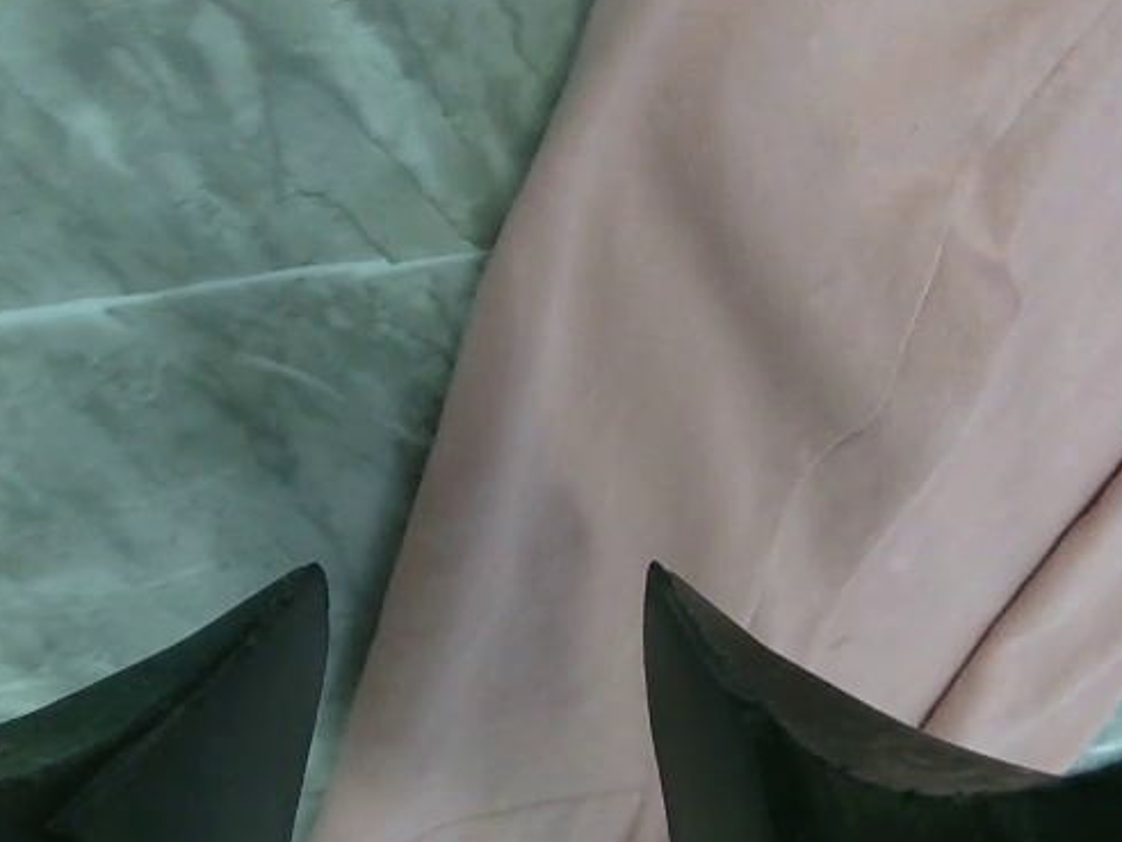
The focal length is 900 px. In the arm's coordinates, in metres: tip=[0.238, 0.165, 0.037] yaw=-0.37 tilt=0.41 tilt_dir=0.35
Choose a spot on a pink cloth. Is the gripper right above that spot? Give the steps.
Pink cloth: at (847, 327)
Spot straight below the gripper: (442, 498)
Gap right in the image: about 0.085 m
Gap up in the image: about 0.021 m
Image right, in the arm's axes = (cos(yaw), sin(yaw)) = (cos(-0.37), sin(-0.37)) = (0.932, -0.362)
Image up, in the arm's axes = (-sin(yaw), cos(yaw)) = (0.362, 0.932)
Move = gap right * image right + gap up * image up = 0.085 * (0.932, -0.362) + 0.021 * (0.362, 0.932) = (0.087, -0.011) m
Target = tip + move = (0.238, 0.165) + (0.087, -0.011) = (0.325, 0.154) m
Length of the move = sqrt(0.087^2 + (-0.011)^2) = 0.088 m
Lined up (within 0.02 m)? 0.088 >= 0.02, so no
